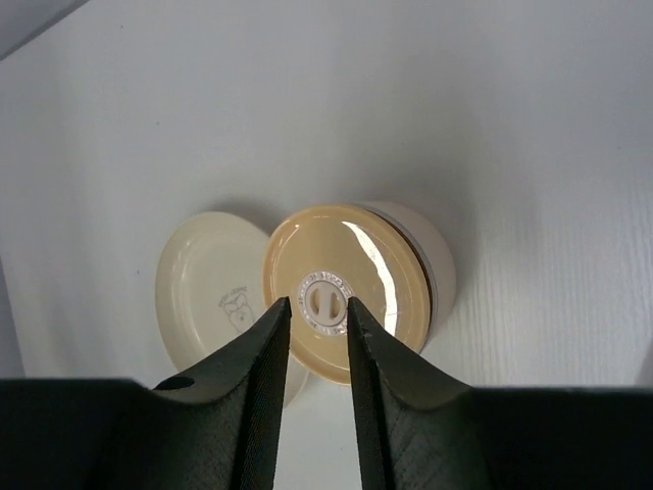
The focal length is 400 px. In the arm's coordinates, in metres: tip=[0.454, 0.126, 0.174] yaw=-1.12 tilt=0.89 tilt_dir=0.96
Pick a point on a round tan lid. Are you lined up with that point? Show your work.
Round tan lid: at (330, 254)
Where the gripper would land if it went straight down: (396, 269)
Offset right in the picture ≈ -0.042 m
Offset up in the picture ≈ 0.005 m
Picture right, in the arm's axes = (cos(yaw), sin(yaw)) = (cos(-1.12), sin(-1.12)) = (0.436, -0.900)
Picture up, in the arm's axes = (-sin(yaw), cos(yaw)) = (0.900, 0.436)
Move = offset right × picture right + offset up × picture up = -0.042 × (0.436, -0.900) + 0.005 × (0.900, 0.436) = (-0.014, 0.040) m
Goal = tip + move = (0.454, 0.126) + (-0.014, 0.040) = (0.440, 0.166) m
Length of the move = √((-0.014)² + 0.040²) = 0.042 m
Lined up (within 0.02 m)? 0.042 ≥ 0.02, so no
